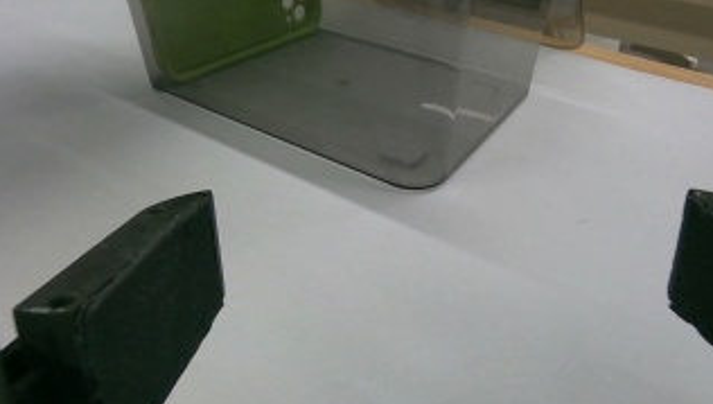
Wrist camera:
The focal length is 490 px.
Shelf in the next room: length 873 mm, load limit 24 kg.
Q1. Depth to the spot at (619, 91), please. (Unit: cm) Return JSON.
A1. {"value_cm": 34.3}

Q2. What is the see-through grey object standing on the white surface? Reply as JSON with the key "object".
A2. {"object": "clear plastic container"}

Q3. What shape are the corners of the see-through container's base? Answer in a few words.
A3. Rounded

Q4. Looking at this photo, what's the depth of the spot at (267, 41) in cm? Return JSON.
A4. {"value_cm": 25.0}

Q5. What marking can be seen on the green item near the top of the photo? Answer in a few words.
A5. Small white rounded spots

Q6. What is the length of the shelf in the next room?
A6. The shelf in the next room is 873 mm long.

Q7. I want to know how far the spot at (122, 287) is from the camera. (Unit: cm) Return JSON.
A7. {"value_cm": 6.5}

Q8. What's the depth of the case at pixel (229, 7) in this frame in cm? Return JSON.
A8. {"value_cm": 25.3}

